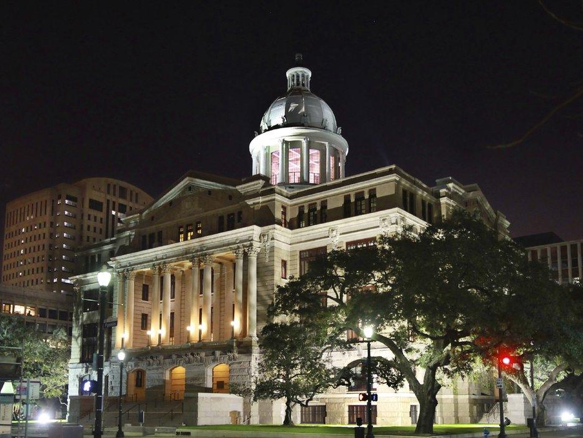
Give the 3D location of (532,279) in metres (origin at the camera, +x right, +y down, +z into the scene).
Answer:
(14.75, 3.69, 45.18)

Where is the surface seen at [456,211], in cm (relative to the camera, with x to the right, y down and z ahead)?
(1065, -46, 4772)

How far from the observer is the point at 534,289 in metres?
44.3

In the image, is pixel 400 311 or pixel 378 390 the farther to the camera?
pixel 378 390

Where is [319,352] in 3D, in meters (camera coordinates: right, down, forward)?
(1.94, 9.20, 50.99)

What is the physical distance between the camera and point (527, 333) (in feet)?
141

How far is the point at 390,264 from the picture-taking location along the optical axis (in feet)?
156

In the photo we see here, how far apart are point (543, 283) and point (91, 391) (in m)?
27.9

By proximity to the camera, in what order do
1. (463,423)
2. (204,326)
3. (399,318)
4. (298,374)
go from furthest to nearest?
1. (204,326)
2. (463,423)
3. (298,374)
4. (399,318)

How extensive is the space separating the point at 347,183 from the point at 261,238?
10.7 meters

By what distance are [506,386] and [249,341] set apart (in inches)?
980

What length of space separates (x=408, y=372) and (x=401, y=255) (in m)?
7.31

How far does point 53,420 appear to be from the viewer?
2975 inches

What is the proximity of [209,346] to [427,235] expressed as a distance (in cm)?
3660

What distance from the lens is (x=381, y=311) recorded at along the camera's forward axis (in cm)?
4430

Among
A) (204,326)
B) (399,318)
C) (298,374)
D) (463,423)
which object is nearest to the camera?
(399,318)

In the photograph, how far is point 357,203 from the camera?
75.9m

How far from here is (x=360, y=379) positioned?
52673mm

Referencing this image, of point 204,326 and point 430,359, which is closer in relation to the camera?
point 430,359

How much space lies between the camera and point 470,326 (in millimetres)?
43469

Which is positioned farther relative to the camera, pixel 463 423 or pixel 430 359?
pixel 463 423

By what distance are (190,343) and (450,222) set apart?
40122 millimetres

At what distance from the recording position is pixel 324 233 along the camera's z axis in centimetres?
7624
